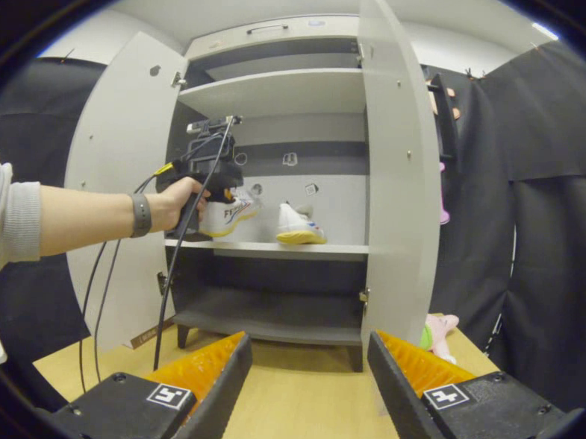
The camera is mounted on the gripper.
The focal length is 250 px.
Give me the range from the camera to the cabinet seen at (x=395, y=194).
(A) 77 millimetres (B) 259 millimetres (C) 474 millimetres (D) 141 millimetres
B

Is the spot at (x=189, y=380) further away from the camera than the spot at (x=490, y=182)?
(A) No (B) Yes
A

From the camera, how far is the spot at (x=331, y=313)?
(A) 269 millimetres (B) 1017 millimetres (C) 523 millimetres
C

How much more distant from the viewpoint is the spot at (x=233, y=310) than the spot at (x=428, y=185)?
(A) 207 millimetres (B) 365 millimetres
B

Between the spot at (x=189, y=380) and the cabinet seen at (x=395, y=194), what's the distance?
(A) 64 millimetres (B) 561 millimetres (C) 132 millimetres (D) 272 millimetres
D

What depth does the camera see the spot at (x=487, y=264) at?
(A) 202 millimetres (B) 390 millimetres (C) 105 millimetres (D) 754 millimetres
D

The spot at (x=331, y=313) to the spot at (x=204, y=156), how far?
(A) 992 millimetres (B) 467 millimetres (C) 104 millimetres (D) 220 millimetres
B

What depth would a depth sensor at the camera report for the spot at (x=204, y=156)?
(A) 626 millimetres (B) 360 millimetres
B

